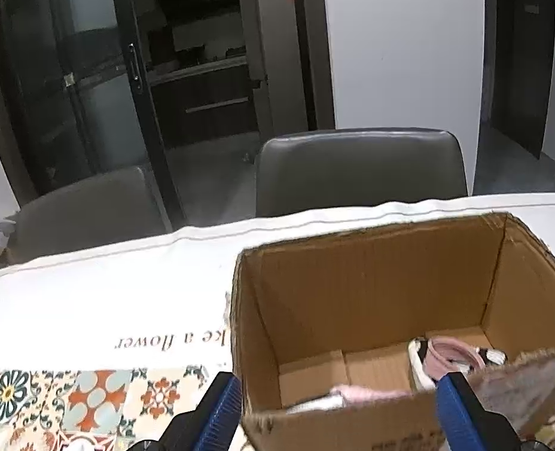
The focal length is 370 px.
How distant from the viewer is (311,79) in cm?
129.0

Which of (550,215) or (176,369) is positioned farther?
(550,215)

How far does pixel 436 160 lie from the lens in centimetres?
59.6

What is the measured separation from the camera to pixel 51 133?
1501 mm

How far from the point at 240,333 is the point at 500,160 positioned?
2834 millimetres

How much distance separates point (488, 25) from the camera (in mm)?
2692

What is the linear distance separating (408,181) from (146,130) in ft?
4.010

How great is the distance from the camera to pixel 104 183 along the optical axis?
2.214 ft

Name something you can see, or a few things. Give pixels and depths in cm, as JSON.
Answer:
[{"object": "cardboard box", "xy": [344, 416], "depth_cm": 16.0}]

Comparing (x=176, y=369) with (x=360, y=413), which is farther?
(x=176, y=369)

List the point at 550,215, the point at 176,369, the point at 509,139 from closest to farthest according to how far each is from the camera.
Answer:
the point at 176,369, the point at 550,215, the point at 509,139

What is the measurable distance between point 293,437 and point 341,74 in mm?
1288

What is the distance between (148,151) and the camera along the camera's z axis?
1.534 meters

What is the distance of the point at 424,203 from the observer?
587 mm

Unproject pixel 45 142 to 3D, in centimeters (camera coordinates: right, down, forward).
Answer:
(-114.8, -44.8, 152.2)

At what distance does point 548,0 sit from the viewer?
1782mm

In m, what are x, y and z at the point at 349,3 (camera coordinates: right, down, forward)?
(0.212, -0.792, 1.108)

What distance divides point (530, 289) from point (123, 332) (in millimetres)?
474
